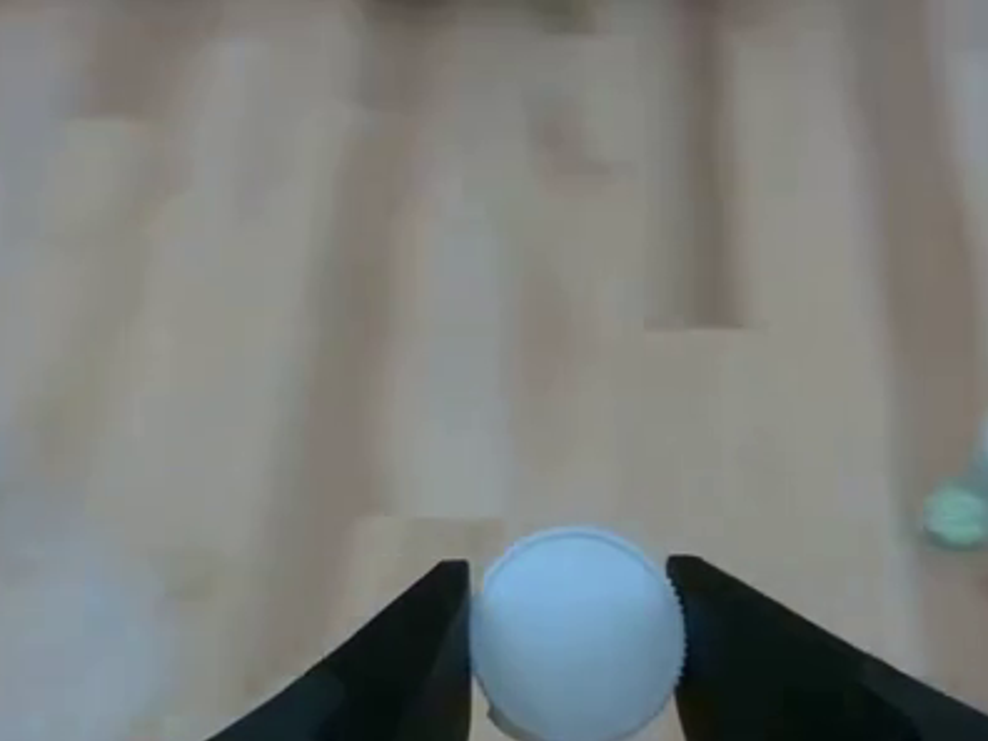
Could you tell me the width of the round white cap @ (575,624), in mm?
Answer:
25
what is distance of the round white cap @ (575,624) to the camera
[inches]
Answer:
3.7
